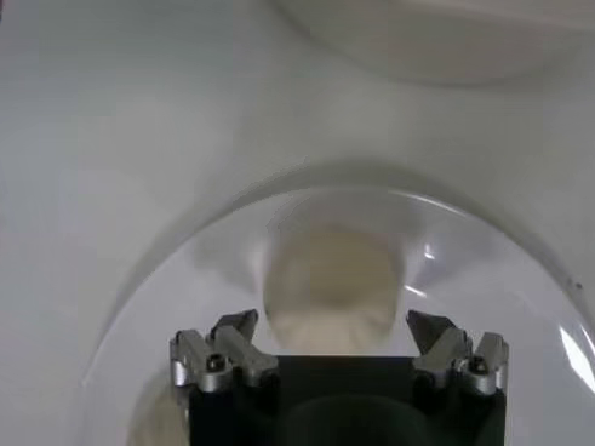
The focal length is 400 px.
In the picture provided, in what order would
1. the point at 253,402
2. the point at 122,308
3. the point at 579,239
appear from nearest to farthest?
1. the point at 253,402
2. the point at 122,308
3. the point at 579,239

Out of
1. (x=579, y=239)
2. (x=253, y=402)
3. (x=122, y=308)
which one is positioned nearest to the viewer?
(x=253, y=402)

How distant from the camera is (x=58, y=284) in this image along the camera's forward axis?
0.259m

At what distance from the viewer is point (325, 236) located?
0.794 ft

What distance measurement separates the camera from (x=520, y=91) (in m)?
0.269

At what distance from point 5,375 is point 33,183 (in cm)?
12.2

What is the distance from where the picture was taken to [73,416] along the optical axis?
0.817 feet

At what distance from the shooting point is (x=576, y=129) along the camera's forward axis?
0.265m

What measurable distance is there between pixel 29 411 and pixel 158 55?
0.243 metres

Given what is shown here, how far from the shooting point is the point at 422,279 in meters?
0.247

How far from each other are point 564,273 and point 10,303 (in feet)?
1.180

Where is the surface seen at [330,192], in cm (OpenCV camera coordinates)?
(2.0, -1.8, 23.5)

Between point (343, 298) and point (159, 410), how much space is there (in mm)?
130

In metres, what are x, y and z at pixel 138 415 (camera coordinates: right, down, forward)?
(-0.095, 0.115, 0.240)

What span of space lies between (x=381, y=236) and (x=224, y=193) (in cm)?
10.6

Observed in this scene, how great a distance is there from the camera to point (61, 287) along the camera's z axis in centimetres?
25.9

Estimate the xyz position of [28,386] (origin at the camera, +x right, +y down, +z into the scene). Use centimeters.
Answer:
(-16.7, 10.1, 25.2)

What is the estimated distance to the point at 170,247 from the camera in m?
0.260

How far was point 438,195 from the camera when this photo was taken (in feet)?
0.856

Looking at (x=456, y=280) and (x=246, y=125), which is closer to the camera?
(x=456, y=280)

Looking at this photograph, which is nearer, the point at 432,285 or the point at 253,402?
the point at 253,402

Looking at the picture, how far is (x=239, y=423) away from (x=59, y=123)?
240mm
